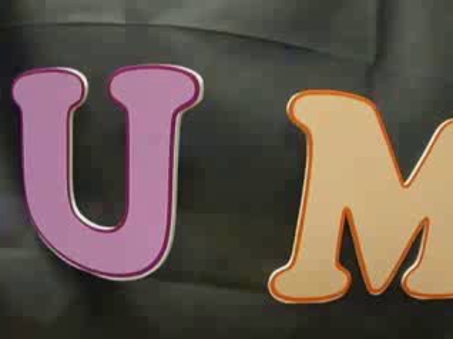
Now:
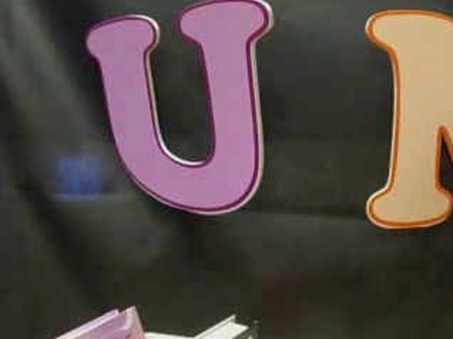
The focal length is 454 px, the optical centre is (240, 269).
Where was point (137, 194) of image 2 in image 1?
[43, 253]
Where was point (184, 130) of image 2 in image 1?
[97, 192]
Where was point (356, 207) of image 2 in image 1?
[259, 282]
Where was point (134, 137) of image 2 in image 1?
[47, 195]
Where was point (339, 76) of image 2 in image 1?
[256, 151]
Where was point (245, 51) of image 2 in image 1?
[170, 122]
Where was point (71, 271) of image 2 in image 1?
out of view
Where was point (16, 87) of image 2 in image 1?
out of view
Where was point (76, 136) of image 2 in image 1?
out of view
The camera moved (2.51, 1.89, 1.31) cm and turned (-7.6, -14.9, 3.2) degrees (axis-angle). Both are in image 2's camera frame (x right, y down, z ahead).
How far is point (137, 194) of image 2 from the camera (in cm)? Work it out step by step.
Same point in image 1: (43, 253)
Lens distortion: too large to triangulate
Estimated depth ≈ 58.6 cm
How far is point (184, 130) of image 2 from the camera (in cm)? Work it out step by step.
Same point in image 1: (97, 192)
Lens distortion: too large to triangulate
Estimated depth ≈ 53.7 cm
